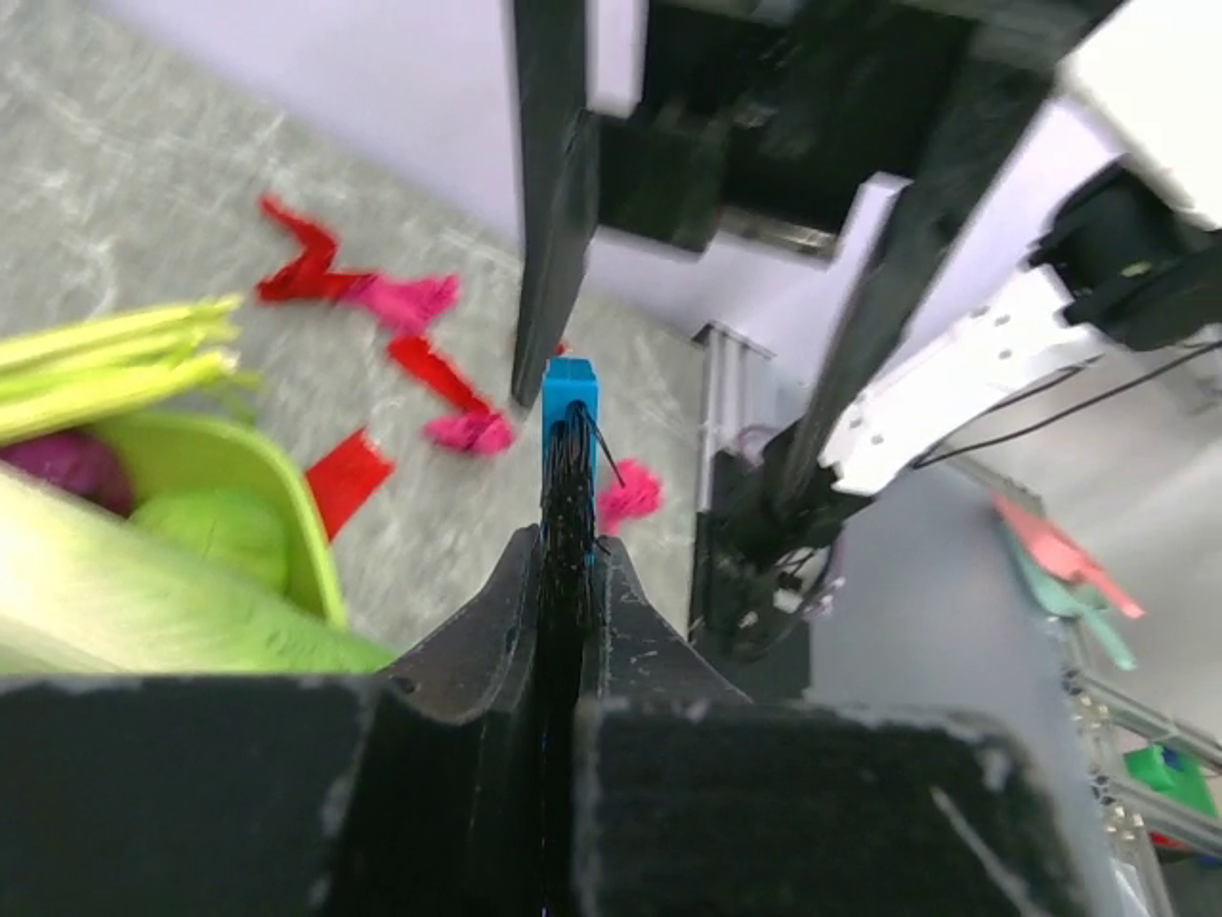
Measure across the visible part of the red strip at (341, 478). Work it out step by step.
Actual size ≈ 4.3 cm
Edge pixels: (323, 456), (362, 503)
Size in the image = √((362 − 323)² + (503 − 456)²) = 61 px
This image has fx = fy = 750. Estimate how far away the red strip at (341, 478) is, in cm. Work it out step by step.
Depth = focal length × actual size ÷ size in the image = 750 × 4.3 ÷ 61 = 52.9 cm
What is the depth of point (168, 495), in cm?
37.1
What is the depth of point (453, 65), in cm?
68.4
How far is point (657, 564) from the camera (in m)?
0.631
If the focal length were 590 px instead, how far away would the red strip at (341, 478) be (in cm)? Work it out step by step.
Depth = focal length × actual size ÷ size in the image = 590 × 4.3 ÷ 61 = 41.6 cm
